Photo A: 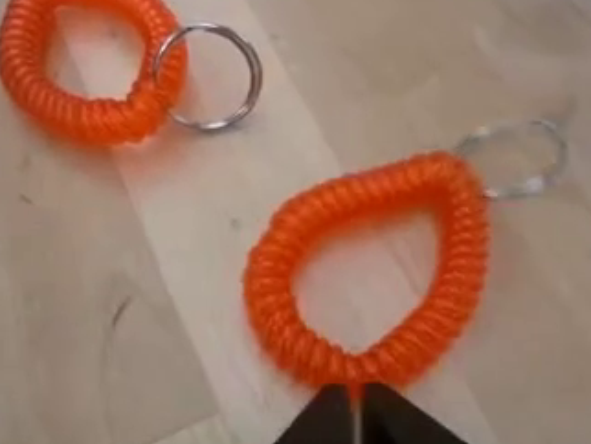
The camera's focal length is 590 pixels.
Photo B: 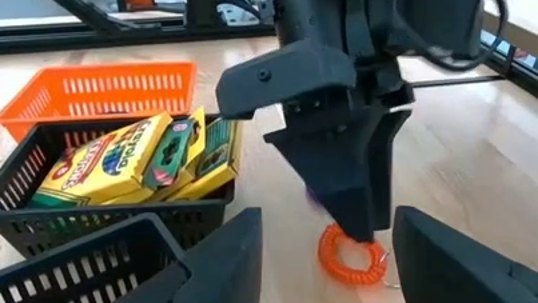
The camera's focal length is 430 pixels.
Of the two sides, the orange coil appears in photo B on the right.
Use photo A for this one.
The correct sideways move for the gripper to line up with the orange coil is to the left.
